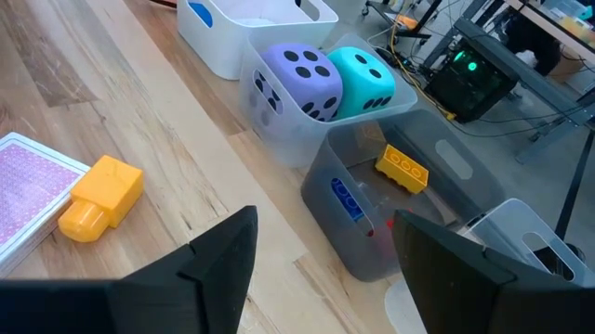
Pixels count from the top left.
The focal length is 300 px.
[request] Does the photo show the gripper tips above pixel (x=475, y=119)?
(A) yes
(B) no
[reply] B
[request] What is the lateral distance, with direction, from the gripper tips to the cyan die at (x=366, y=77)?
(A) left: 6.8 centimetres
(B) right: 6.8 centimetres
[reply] B
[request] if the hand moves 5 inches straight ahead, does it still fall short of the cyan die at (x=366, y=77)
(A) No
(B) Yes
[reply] B
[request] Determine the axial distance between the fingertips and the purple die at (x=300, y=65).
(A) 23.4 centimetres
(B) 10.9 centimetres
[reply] A
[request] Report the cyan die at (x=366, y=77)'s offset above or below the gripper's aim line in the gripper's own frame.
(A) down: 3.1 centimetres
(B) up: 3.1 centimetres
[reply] B
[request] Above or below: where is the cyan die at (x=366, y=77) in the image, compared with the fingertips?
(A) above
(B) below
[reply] A
